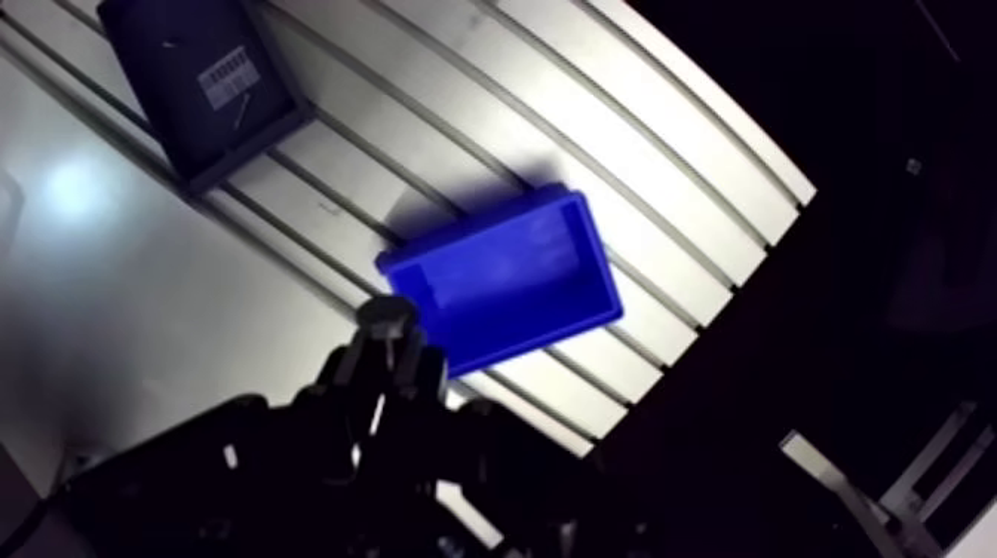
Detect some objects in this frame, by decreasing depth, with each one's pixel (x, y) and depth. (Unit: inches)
1. blue plastic bin: [527, 273], 19.1 in
2. dark gray plastic bin: [215, 89], 16.5 in

